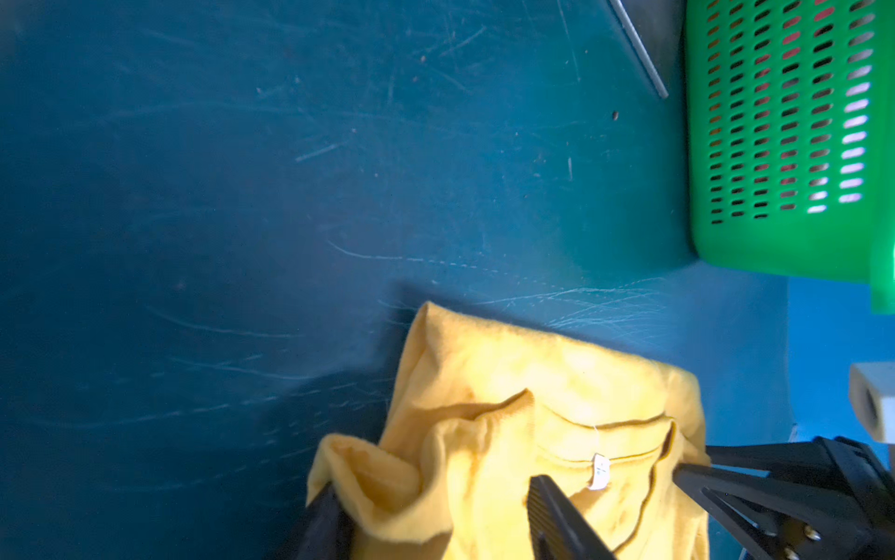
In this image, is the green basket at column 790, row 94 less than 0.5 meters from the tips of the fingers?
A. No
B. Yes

B

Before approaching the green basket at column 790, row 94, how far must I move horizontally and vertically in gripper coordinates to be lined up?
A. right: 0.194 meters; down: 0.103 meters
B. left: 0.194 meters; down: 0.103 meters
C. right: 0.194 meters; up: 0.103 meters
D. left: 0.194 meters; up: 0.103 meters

C

